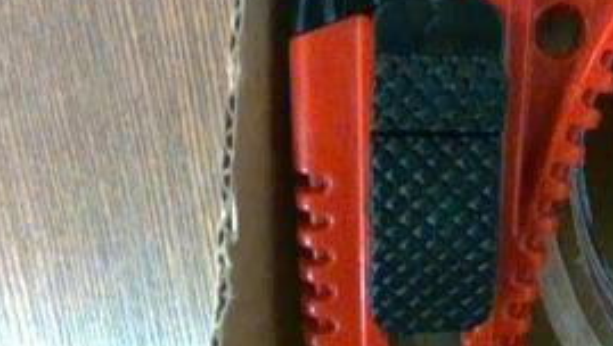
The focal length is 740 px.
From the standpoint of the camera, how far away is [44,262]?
0.688ft

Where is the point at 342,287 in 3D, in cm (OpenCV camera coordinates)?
(0.4, 1.3, 8.1)

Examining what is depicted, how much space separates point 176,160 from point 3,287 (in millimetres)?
67

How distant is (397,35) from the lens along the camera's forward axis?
0.074m

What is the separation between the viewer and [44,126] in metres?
0.205

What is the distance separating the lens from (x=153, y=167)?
19.4 centimetres

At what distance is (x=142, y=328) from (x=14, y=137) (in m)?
0.061

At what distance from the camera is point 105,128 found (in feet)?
0.650

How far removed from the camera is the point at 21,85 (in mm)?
207

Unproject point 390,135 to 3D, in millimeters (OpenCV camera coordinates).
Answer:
(9, -4, 76)

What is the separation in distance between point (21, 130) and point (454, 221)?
160mm

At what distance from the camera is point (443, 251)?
0.077m

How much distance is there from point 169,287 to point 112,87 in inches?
2.06

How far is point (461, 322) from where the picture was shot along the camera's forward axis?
77mm

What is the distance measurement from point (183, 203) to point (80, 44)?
4.8 centimetres

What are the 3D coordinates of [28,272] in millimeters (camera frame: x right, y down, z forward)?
(-74, 27, 212)

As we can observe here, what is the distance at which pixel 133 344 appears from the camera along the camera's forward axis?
0.661 feet
